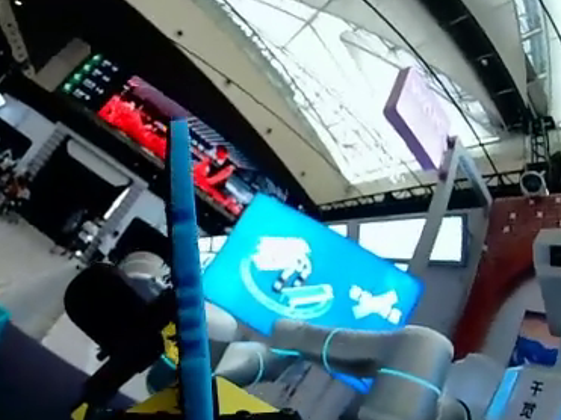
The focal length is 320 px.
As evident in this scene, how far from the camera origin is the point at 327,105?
17.910ft

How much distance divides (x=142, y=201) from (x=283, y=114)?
12.044 ft

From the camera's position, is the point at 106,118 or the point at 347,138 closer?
the point at 347,138

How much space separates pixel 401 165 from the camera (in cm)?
524.5

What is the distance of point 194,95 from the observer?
6345mm

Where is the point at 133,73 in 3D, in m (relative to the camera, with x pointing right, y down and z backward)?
(-3.155, -3.293, -6.367)

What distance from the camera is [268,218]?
1686 millimetres

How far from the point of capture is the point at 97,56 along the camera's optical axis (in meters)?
5.948

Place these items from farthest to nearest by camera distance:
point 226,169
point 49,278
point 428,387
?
1. point 226,169
2. point 49,278
3. point 428,387

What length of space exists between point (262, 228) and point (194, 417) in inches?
63.30

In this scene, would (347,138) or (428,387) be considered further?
(347,138)

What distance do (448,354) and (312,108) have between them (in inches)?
221.73

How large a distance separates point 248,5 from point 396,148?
3.524 metres

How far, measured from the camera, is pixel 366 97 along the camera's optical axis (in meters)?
4.989

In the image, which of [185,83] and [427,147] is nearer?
[427,147]

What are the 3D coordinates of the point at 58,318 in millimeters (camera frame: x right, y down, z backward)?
(-2749, 1312, -3127)

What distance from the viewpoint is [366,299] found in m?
1.528

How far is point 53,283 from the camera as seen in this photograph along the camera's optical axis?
3.990m

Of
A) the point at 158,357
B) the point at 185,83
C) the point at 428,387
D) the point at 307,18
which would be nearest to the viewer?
the point at 158,357

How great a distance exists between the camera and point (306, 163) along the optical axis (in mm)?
6369

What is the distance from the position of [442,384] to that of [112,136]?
25.106 ft

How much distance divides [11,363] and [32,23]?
848.7 cm

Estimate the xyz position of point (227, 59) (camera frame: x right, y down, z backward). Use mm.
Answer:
(-832, -2808, -5423)
